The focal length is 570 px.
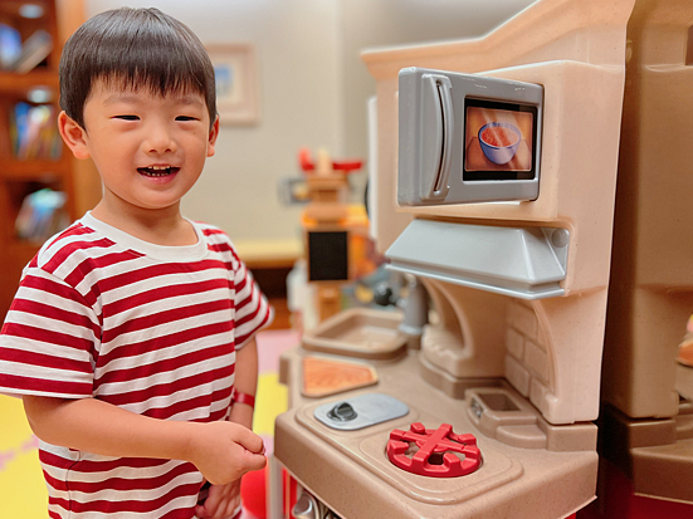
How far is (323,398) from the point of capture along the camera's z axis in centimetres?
82

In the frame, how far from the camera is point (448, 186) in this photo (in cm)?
51

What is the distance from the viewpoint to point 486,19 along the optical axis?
306 centimetres

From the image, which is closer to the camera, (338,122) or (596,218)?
(596,218)

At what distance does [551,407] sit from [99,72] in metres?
0.59

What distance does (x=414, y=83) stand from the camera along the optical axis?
486 mm

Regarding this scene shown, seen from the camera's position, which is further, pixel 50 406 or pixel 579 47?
pixel 579 47

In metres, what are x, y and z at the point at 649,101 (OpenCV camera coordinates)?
(0.34, -0.18, 0.63)

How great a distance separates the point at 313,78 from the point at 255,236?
2.98 feet

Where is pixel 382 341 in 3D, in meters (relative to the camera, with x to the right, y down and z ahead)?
(0.07, 0.16, 1.13)

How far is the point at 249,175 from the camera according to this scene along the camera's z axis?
118 inches

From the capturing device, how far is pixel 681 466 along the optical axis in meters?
0.67

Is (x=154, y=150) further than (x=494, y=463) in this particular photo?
No

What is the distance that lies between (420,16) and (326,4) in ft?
1.67

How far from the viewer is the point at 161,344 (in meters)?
0.55

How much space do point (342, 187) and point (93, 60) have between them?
899 millimetres

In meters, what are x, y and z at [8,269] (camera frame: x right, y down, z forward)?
(-1.26, 0.04, 2.12)

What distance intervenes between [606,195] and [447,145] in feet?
0.74

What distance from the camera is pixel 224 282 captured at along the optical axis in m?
0.62

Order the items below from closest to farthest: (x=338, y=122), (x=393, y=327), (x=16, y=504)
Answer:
1. (x=16, y=504)
2. (x=393, y=327)
3. (x=338, y=122)

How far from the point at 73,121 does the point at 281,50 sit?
2657mm

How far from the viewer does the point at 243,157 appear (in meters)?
2.99

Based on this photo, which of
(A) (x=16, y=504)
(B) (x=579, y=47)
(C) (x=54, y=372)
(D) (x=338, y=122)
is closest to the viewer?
(C) (x=54, y=372)
